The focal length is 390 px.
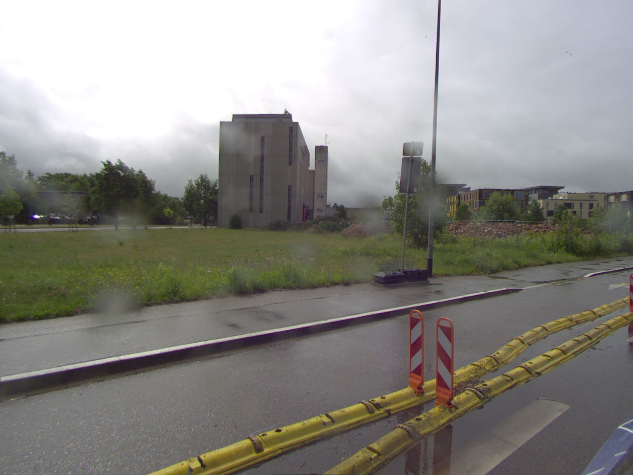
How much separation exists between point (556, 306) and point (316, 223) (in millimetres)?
59211

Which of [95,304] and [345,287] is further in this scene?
[345,287]

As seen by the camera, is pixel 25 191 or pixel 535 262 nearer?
pixel 535 262

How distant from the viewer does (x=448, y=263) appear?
48.1ft

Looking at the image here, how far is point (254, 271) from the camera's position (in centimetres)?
969

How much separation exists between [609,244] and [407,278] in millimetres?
21899

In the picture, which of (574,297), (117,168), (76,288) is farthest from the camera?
(117,168)

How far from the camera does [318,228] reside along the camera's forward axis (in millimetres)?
65609

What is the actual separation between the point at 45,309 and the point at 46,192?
3413 inches

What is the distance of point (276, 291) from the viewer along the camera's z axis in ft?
26.6

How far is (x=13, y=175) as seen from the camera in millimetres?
70540

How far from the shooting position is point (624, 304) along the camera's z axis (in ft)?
24.8

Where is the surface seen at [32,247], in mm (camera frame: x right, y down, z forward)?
(-15330, 497, 21161)

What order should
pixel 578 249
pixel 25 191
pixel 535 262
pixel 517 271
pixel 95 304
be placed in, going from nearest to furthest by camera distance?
1. pixel 95 304
2. pixel 517 271
3. pixel 535 262
4. pixel 578 249
5. pixel 25 191

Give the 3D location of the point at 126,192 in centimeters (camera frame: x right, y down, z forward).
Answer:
(-2826, -647, 5829)

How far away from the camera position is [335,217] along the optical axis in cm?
7476

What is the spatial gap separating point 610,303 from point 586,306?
1.28ft

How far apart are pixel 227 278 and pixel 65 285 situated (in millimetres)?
2950

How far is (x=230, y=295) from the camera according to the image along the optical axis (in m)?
7.57

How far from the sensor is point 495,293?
30.9 feet

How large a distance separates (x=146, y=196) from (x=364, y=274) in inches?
2603

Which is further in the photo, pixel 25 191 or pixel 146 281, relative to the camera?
pixel 25 191

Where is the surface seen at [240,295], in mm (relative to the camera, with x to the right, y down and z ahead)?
(-1465, 1080, 7612)
